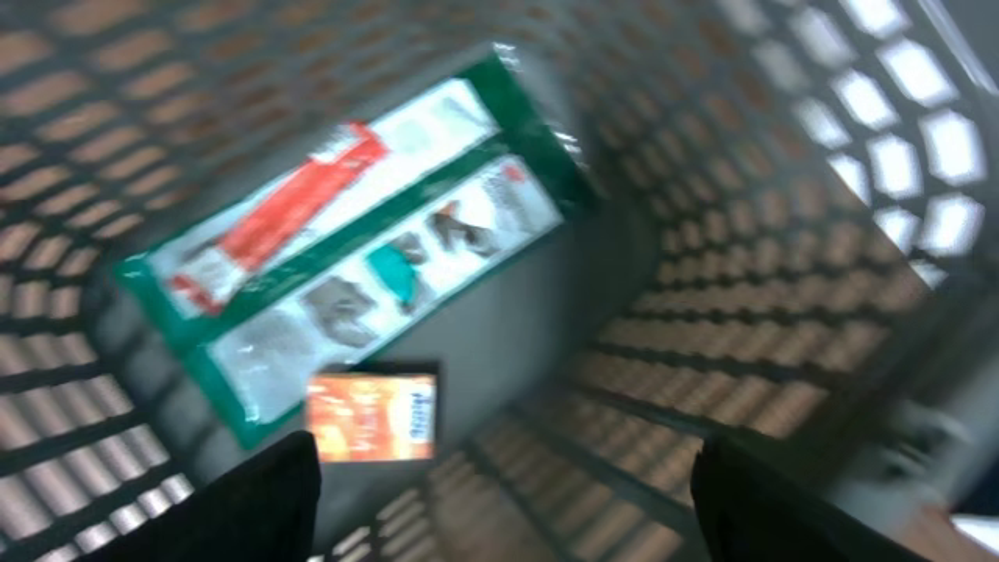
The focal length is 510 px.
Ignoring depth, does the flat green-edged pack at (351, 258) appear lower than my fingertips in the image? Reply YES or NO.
NO
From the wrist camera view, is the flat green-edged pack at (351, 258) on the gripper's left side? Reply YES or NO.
YES
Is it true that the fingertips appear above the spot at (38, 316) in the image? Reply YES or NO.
NO
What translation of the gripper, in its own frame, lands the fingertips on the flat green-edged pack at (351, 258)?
10.1 centimeters to the left, 6.2 centimeters down, 23.9 centimeters forward
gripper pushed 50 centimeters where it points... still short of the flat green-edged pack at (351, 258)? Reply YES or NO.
NO
